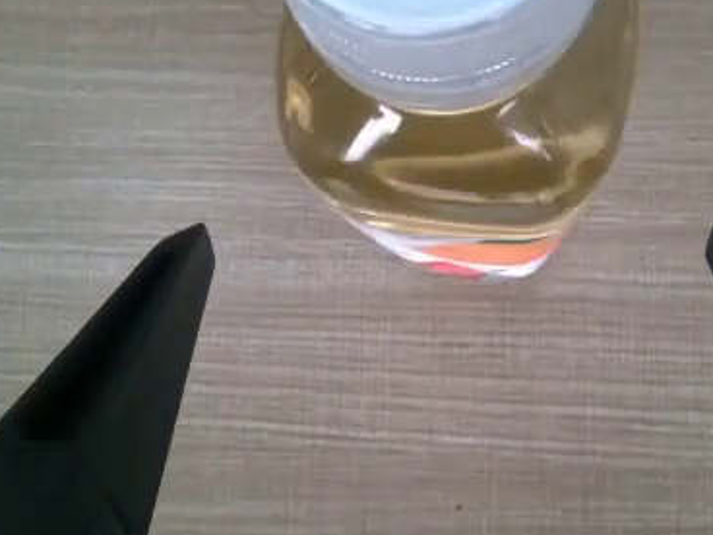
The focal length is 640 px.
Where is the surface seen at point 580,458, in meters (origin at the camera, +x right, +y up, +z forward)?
(0.082, -0.070, 0.225)

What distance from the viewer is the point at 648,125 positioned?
0.232 m

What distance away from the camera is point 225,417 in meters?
0.247

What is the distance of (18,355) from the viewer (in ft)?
0.859

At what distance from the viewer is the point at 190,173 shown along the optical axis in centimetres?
26.0

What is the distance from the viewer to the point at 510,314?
0.234 meters

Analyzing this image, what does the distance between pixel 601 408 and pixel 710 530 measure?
55 mm

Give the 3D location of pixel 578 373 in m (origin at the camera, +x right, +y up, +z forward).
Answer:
(0.082, -0.039, 0.229)

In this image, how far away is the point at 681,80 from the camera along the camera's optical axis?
0.232 metres

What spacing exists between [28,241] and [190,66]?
97 millimetres

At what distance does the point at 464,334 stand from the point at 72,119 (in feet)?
0.601

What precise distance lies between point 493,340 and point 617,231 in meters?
0.061

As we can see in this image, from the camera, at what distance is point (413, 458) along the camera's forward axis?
0.236m

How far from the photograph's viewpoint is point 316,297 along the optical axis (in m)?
0.246

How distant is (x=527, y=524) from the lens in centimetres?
22.6

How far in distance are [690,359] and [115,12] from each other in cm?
27.0

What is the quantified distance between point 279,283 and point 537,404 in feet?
0.353

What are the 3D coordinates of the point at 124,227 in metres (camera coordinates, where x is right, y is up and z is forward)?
(-0.092, 0.016, 0.262)
